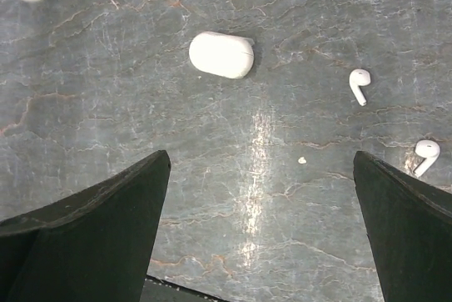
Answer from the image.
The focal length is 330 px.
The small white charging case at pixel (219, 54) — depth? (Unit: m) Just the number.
0.310
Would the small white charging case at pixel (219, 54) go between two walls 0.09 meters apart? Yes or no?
Yes
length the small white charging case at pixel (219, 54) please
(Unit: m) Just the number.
0.064
